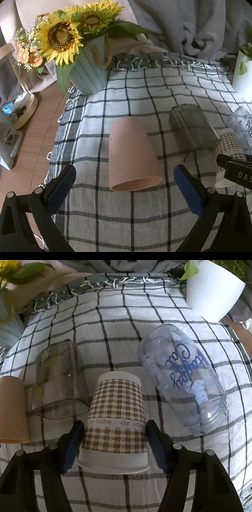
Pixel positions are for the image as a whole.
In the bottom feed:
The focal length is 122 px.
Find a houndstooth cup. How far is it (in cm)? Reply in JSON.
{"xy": [115, 413], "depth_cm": 9.8}
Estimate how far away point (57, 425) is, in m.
0.160
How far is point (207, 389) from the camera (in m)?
0.086
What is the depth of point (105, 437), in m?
0.089
